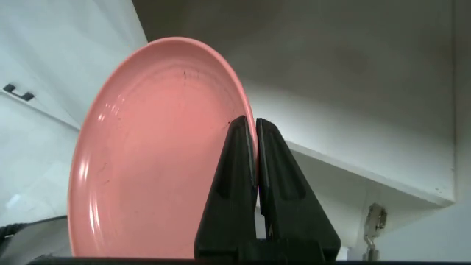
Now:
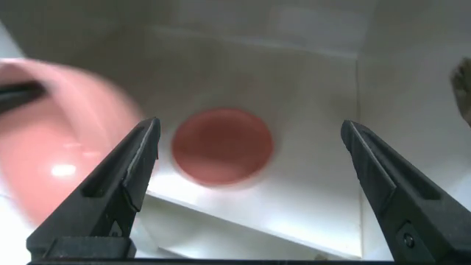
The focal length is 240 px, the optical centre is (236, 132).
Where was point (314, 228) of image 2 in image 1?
[398, 165]
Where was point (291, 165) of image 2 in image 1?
[368, 100]
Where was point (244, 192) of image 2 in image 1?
[316, 122]
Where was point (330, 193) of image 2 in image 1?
[416, 132]
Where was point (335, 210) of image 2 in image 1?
[422, 150]
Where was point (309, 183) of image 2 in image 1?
[391, 120]
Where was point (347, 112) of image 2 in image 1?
[439, 49]
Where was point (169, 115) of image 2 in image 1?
[227, 39]
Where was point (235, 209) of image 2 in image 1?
[306, 137]
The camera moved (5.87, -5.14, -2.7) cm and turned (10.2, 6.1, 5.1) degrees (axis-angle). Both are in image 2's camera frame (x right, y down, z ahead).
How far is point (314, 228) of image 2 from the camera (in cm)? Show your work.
Match in image 1: (398, 165)
Lens distortion: small
Without the rotation = (398, 165) rotated by (-10.2, -6.1, -5.1) degrees = (372, 193)
Disparity in x = 372 - 314 = 58 px
Pixels from centre = 372 - 236 = 136 px
Depth = (focal length * move right - pixels from centre * move ahead) / disparity = (240 * 5.87 - 136 * (-2.7)) / 58 = (1408.8 - (-367.2)) / 58 = 1776 / 58 = 30.6 cm
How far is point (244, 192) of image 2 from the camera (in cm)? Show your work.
Match in image 1: (316, 122)
Lens distortion: small
Without the rotation = (316, 122) rotated by (-10.2, -6.1, -5.1) degrees = (290, 159)
Disparity in x = 290 - 244 = 46 px
Pixels from centre = 290 - 236 = 54 px
Depth = (focal length * move right - pixels from centre * move ahead) / disparity = (240 * 5.87 - 54 * (-2.7)) / 46 = (1408.8 - (-145.8)) / 46 = 1554.6 / 46 = 33.8 cm
